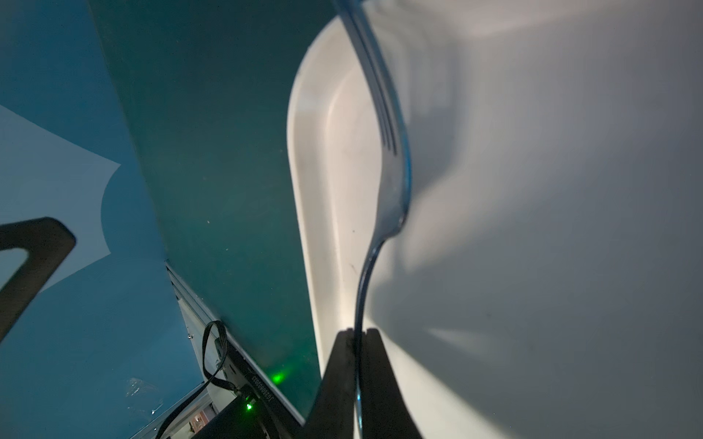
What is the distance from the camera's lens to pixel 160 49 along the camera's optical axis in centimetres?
17.2

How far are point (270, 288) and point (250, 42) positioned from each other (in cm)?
13.1

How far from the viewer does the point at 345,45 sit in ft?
0.224

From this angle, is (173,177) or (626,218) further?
(173,177)

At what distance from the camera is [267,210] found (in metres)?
0.140

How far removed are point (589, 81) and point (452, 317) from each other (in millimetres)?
63

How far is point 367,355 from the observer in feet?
0.259

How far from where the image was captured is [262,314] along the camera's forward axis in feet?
0.614

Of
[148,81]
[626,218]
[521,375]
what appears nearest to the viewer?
[626,218]

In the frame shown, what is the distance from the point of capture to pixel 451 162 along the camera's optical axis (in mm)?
63

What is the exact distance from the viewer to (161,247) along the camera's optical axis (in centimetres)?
37.2

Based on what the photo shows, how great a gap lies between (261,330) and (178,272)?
22.3 cm

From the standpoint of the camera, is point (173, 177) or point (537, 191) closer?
point (537, 191)

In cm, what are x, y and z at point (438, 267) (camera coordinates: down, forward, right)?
(1.5, 7.6, 2.8)

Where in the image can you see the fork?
(391, 170)

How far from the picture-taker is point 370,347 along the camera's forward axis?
3.24 inches

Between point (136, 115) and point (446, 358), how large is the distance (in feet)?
1.130

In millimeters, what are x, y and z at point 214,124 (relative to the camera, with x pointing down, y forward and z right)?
(-52, 152, -84)
